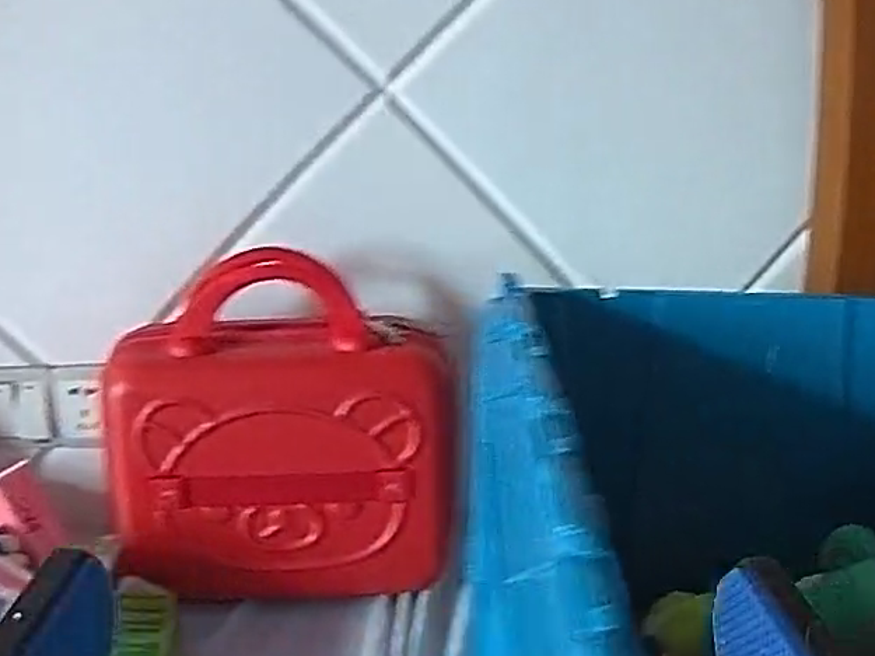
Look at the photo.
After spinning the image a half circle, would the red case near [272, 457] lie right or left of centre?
Right.
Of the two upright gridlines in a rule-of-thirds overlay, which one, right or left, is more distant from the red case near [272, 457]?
Right.
